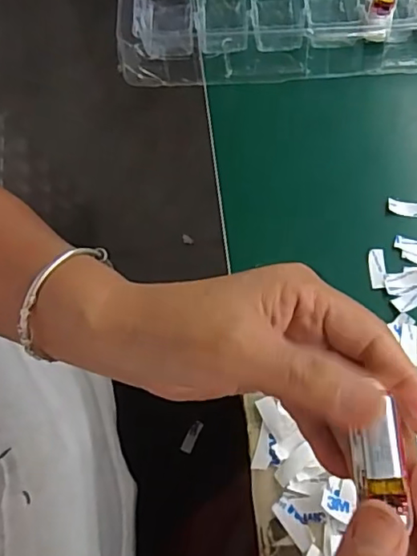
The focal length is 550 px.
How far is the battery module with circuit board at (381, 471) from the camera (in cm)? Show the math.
Edges: (387, 396), (407, 529)
True span ≈ 4.9 cm
Apparent span = √((407 − 387)² + (529 − 396)²) = 134 px
Depth = focal length × true span / apparent span = 550 × 4.9 / 134 = 20.1 cm
